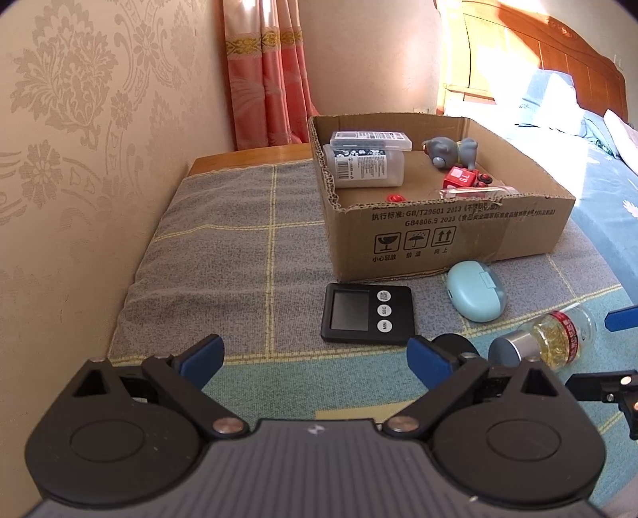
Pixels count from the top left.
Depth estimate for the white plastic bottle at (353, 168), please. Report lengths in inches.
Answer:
11.6 inches
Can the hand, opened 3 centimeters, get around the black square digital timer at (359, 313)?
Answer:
no
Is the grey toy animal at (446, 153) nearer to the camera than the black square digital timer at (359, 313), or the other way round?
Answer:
the black square digital timer
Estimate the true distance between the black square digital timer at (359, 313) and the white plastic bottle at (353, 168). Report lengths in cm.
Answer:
15.7 centimeters
